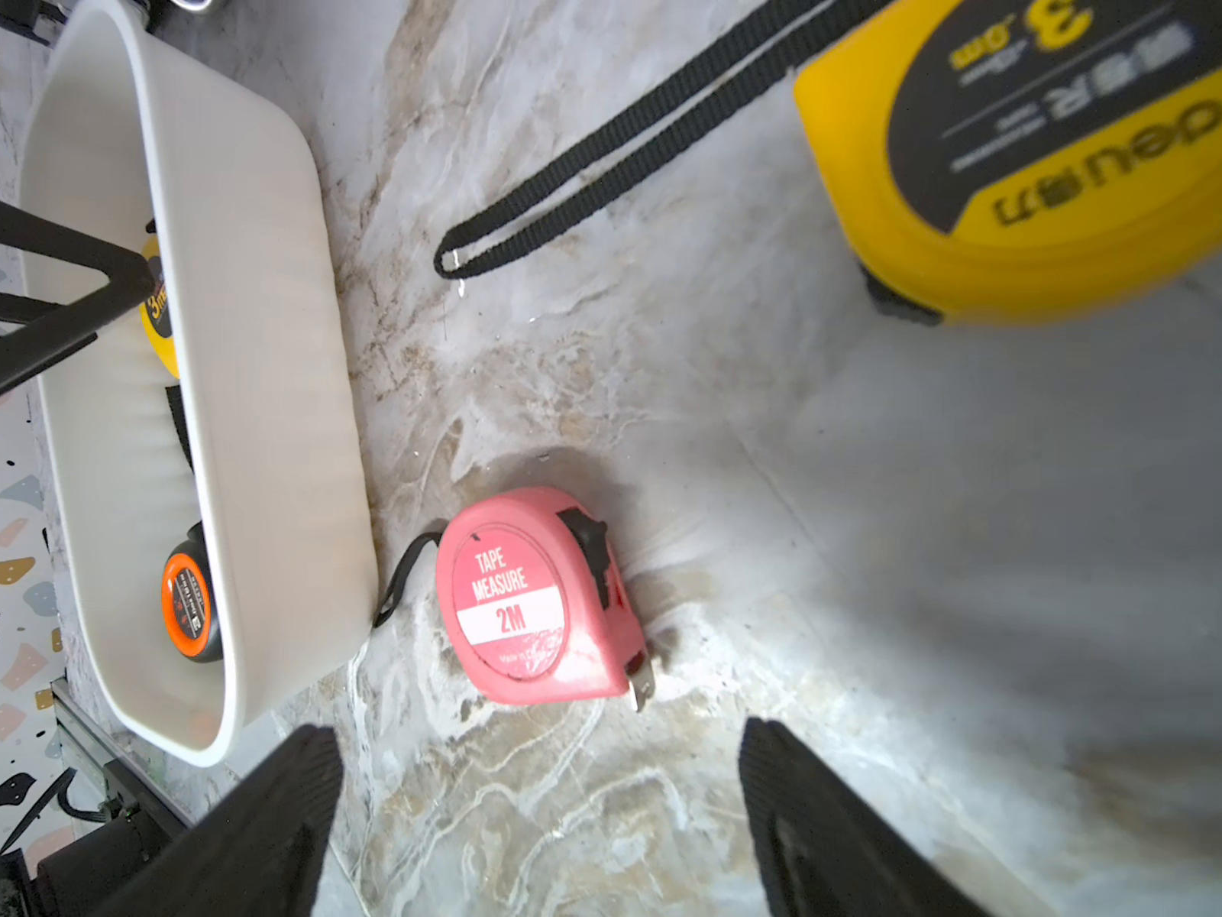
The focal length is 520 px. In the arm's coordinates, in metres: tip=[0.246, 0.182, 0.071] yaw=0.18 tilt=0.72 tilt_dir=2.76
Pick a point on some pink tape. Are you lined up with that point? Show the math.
Pink tape: at (528, 602)
Where the gripper would land if lowered vertically: (671, 636)
Offset right in the image ≈ -0.033 m
Offset up in the image ≈ 0.008 m
Image right, in the arm's axes = (cos(yaw), sin(yaw)) = (cos(0.18), sin(0.18)) = (0.984, 0.179)
Image up, in the arm's axes = (-sin(yaw), cos(yaw)) = (-0.179, 0.984)
Move = offset right · image right + offset up · image up = -0.033 · (0.984, 0.179) + 0.008 · (-0.179, 0.984) = (-0.034, 0.002) m
New position = tip + move = (0.246, 0.182) + (-0.034, 0.002) = (0.212, 0.184) m
Distance to move = √((-0.034)² + 0.002²) = 0.034 m
Lined up (within 0.02 m)? 0.034 ≥ 0.02, so no
